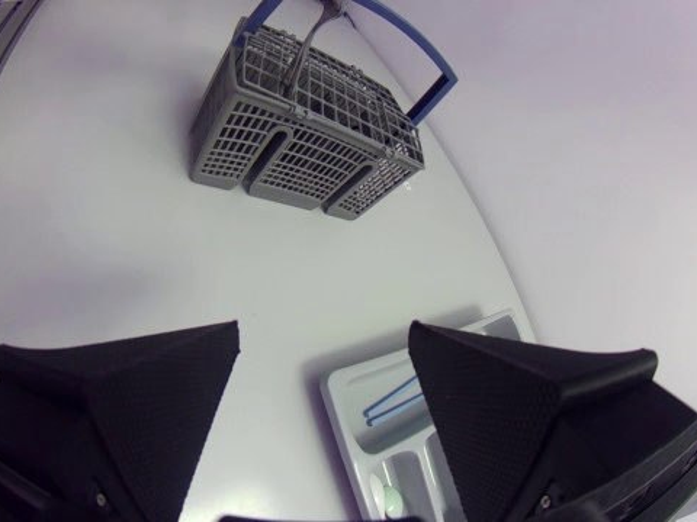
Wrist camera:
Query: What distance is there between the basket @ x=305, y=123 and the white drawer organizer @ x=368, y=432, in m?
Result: 0.289 m.
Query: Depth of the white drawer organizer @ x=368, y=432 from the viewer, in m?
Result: 0.289 m.
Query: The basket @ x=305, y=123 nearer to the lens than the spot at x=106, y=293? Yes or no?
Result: No.
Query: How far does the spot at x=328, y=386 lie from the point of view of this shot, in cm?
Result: 25.3 cm.
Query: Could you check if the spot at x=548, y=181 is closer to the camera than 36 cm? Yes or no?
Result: No.
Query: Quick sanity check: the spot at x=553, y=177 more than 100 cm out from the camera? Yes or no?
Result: No.
